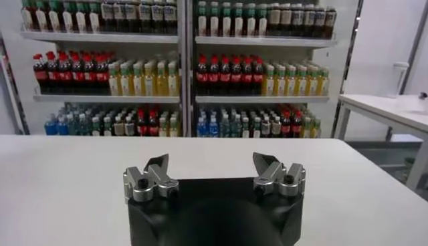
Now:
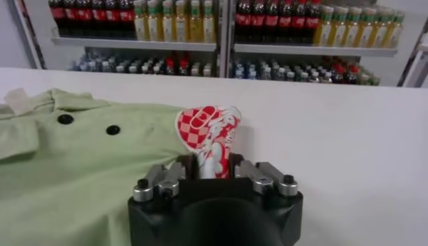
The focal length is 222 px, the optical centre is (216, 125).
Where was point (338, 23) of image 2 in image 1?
[279, 78]
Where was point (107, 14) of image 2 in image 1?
[85, 75]
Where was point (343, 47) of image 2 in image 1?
[286, 96]
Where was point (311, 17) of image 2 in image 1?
[257, 73]
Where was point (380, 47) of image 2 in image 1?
[315, 95]
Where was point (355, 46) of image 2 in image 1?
[295, 95]
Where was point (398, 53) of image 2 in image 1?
[329, 99]
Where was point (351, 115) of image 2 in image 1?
[238, 163]
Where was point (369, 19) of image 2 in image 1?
[303, 74]
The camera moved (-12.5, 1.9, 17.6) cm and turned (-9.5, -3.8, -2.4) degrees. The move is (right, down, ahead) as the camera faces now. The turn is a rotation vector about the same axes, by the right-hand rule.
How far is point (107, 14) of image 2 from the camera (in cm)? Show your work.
In image 1: (85, 75)
Lens distortion: small
With the camera's turn undone = (85, 75) rotated by (9.5, 3.8, 2.4) degrees = (101, 32)
Disparity in y = 32 − 14 = 18 px
Pixels from centre = 32 − 125 = -93 px
Depth = (focal length × move down − pixels from centre × move ahead) / disparity = (222 × 1.9 − (-93) × 17.6) / 18 = (421.8 − (-1636.8)) / 18 = 2058.6 / 18 = 114.4 cm
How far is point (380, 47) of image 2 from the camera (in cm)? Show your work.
In image 1: (315, 95)
Lens distortion: small
With the camera's turn undone = (315, 95) rotated by (9.5, 3.8, 2.4) degrees = (339, 59)
Disparity in x = 339 − 380 = -41 px
Pixels from centre = 339 − 216 = 123 px
Depth = (focal length × move right − pixels from centre × move ahead) / disparity = (222 × (-12.5) − 123 × 17.6) / (-41) = (-2775 − 2164.8) / (-41) = -4939.8 / (-41) = 120.5 cm
